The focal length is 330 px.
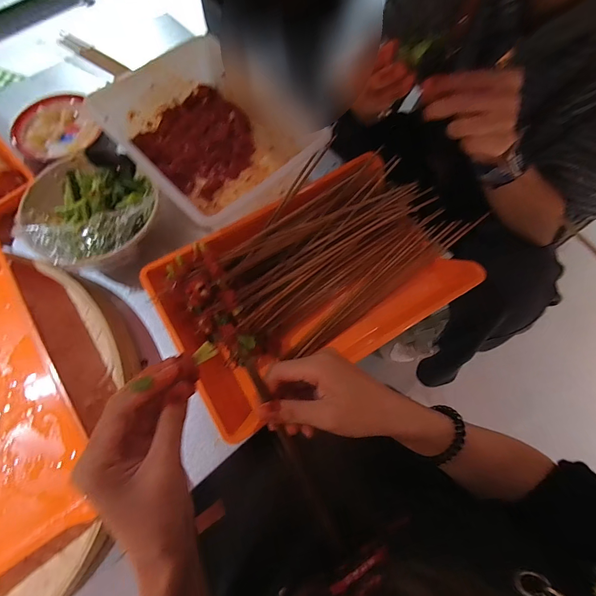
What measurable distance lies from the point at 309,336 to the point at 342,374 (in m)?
0.172

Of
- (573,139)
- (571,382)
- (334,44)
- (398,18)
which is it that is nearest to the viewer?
(573,139)

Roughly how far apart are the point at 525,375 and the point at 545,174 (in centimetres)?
113.5

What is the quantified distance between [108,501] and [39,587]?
0.830ft

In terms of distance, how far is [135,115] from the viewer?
0.552m

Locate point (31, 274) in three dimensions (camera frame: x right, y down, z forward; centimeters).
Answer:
(-36.9, -3.2, 45.5)

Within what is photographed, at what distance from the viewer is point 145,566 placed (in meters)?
0.220

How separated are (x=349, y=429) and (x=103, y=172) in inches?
19.45

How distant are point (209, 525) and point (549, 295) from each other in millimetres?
607

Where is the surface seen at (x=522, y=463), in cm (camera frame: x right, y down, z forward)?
(22.8, 16.8, 32.4)

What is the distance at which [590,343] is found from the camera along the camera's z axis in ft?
3.872

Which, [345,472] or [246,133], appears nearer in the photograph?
[345,472]

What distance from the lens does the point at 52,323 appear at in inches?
17.76

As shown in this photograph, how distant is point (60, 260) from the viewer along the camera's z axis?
0.416m

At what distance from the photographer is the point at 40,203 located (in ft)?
1.508

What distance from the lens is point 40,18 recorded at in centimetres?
155.0

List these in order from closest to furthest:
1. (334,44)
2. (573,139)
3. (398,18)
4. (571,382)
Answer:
(573,139), (398,18), (334,44), (571,382)

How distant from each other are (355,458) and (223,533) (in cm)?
21.1

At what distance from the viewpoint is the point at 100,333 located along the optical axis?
0.423 m

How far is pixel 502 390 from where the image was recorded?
135.0 centimetres

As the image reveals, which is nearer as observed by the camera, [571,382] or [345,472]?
[345,472]

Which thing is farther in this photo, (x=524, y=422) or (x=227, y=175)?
(x=524, y=422)

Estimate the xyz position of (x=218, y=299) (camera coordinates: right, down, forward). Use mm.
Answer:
(-97, 3, 397)
